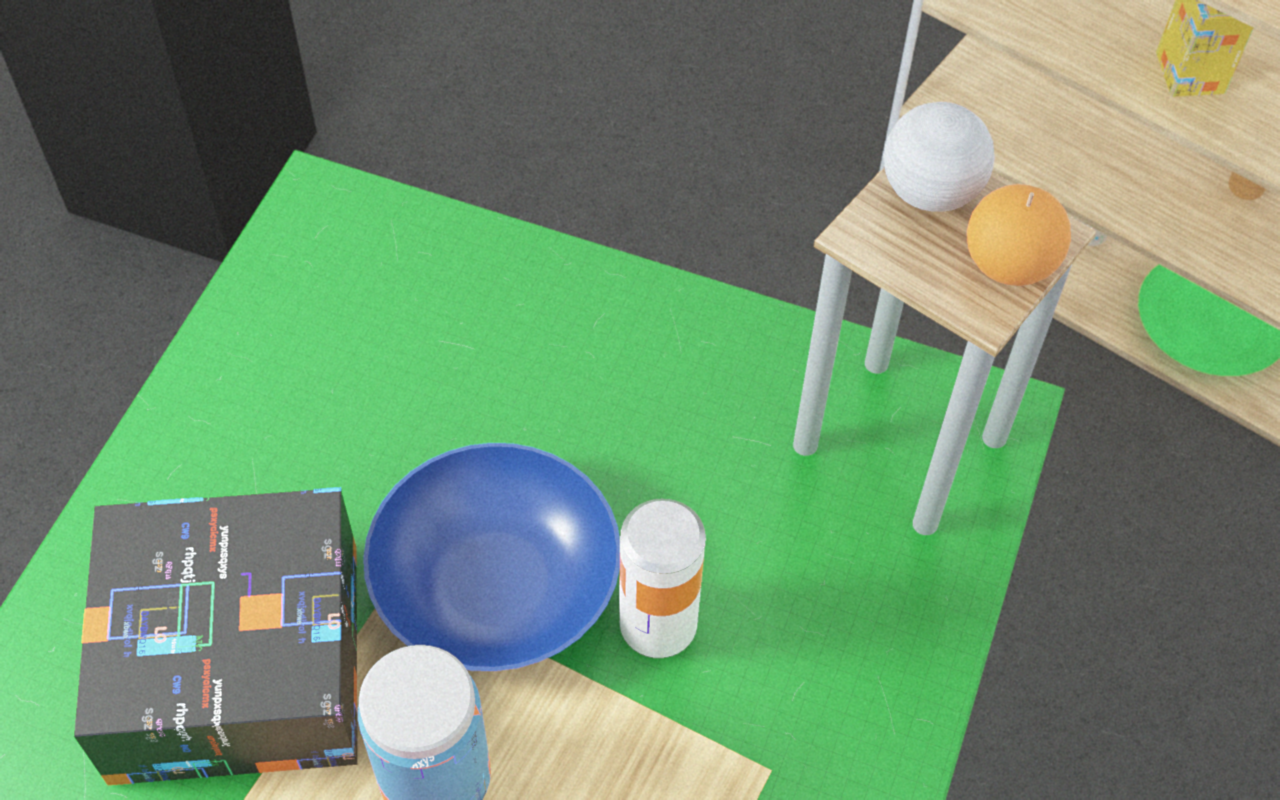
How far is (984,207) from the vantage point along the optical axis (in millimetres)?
1016

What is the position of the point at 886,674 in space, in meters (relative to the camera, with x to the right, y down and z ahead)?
(0.168, 0.187, 1.169)

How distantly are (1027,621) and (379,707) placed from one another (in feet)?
4.43

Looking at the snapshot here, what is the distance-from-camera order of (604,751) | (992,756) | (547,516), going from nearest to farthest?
1. (604,751)
2. (547,516)
3. (992,756)

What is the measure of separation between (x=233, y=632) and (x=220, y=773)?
0.10m

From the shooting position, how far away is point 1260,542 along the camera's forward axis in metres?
2.25

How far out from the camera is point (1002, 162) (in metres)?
2.31

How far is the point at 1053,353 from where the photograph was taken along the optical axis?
2.41 meters

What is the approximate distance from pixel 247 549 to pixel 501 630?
7.15 inches

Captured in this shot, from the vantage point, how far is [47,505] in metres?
2.26

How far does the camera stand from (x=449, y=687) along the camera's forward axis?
39.98 inches

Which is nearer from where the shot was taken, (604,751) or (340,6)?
(604,751)

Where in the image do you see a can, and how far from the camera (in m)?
(660, 577), 1.067 m

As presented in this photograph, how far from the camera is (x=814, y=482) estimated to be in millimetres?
1250

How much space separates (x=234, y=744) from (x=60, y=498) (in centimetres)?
129.3

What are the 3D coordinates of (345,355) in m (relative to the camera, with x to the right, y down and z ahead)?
(-0.223, -0.034, 1.304)

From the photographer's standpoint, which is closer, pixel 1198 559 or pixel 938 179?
pixel 938 179

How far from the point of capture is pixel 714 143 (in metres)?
2.62

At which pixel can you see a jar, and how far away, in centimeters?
(424, 727), 100.2 centimeters
